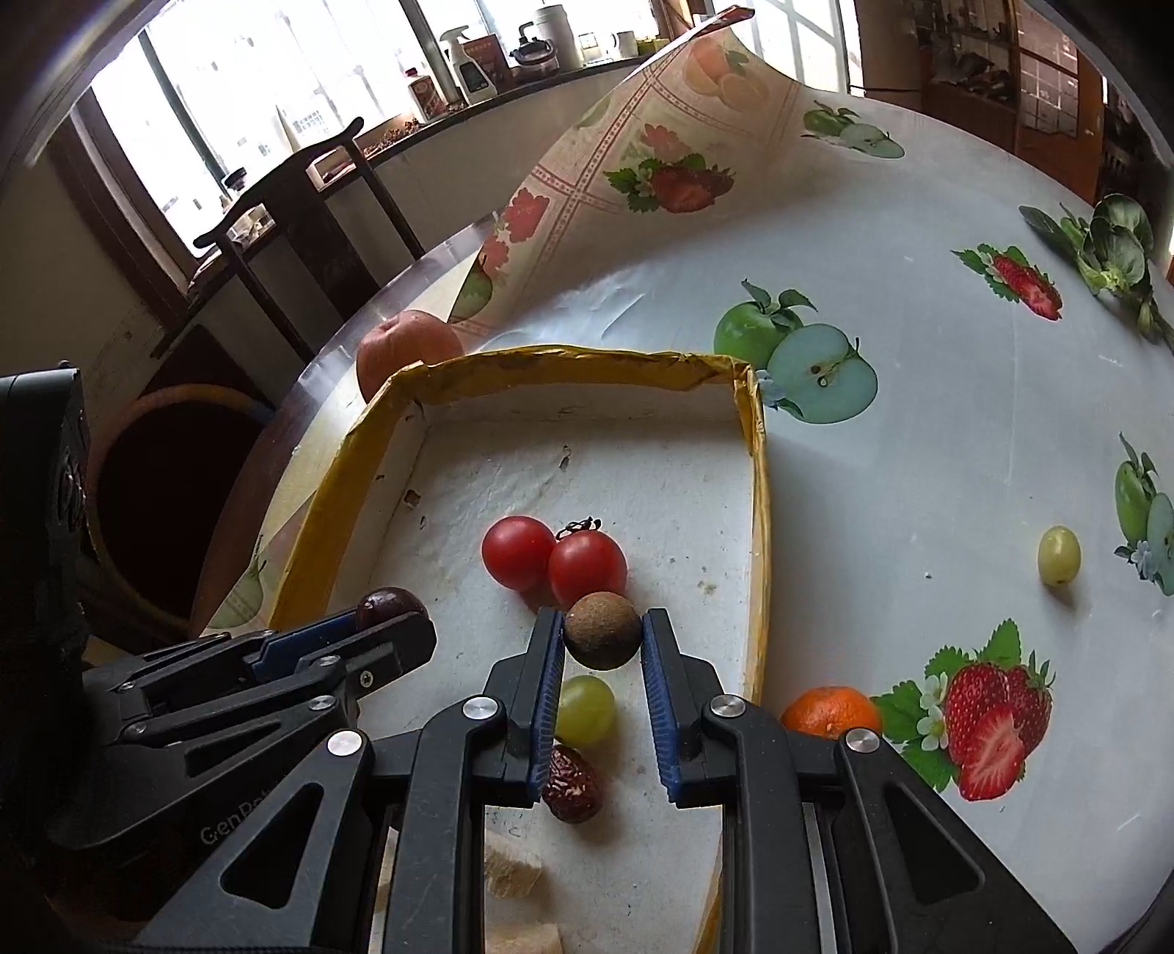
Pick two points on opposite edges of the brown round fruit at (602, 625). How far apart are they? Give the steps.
True size ≈ 2.1 cm
Endpoints: (602, 591), (602, 669)
Size in the image = 669 − 591 = 78 px
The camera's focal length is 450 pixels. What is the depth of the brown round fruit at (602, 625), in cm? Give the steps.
Depth = focal length × true size ÷ size in the image = 450 × 2.1 ÷ 78 = 12.1 cm
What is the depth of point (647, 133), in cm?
26.1
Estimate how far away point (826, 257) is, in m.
0.217
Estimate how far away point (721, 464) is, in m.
0.194
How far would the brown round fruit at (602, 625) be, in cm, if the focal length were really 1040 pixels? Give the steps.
Depth = focal length × true size ÷ size in the image = 1040 × 2.1 ÷ 78 = 28.0 cm
